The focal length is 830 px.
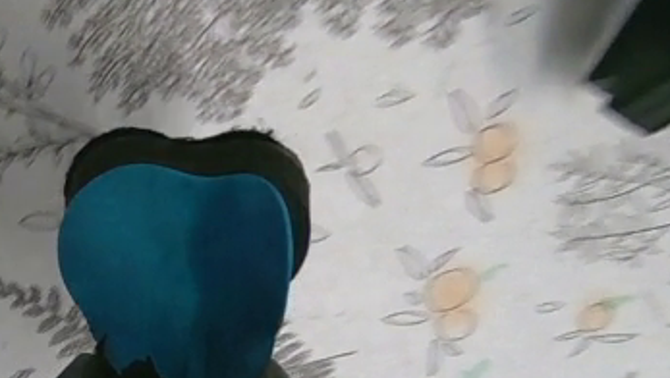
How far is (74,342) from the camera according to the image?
179mm

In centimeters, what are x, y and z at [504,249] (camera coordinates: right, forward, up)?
(4.0, 20.9, -1.5)

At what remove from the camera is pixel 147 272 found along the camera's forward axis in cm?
11.2

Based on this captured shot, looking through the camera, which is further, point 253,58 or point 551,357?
point 551,357

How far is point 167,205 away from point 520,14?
11.0cm

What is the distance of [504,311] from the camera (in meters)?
0.214

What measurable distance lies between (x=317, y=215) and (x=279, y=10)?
0.046 meters

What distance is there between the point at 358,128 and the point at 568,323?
0.079 meters

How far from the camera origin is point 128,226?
11.1cm

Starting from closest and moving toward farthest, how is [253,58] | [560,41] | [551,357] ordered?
[253,58] < [560,41] < [551,357]

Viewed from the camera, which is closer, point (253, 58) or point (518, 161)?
point (253, 58)

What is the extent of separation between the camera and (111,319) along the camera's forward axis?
0.112 meters

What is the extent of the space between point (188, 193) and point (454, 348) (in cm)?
11.9

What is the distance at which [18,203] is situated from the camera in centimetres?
16.7

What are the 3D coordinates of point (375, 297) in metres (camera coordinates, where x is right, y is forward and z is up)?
(0.009, 0.201, -0.026)

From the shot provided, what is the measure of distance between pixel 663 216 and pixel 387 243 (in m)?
0.072

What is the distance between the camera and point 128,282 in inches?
4.40

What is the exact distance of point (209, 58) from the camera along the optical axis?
0.173 meters

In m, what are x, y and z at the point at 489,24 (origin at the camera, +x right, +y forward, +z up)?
(0.032, 0.192, 0.035)

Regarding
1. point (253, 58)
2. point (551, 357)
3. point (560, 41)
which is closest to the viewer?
point (253, 58)

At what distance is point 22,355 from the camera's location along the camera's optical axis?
0.176m

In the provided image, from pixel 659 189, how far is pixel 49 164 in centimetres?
14.6

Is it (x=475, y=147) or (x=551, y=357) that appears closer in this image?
(x=475, y=147)
